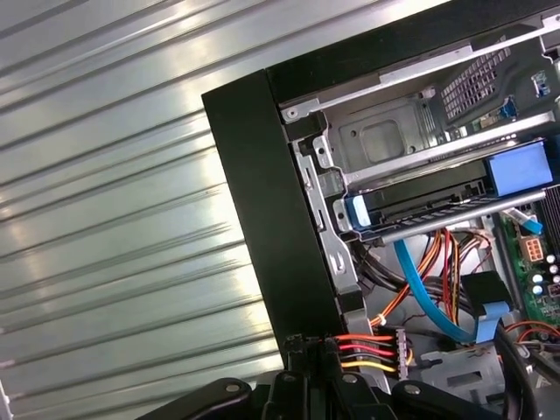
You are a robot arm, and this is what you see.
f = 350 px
Judging from the image, how far is the case wall @ (263, 193) from the surface at (533, 15)?
0.147 m
Depth estimate for the case wall @ (263, 193), please.
0.174 m
Can you tell how far the surface at (442, 379) is from the camera?
0.278 m
Give me the direct distance from the surface at (176, 157) to the surface at (275, 250).
0.228 m
More than 0.1 m between the camera and the surface at (445, 176)? Reply YES or NO.
YES
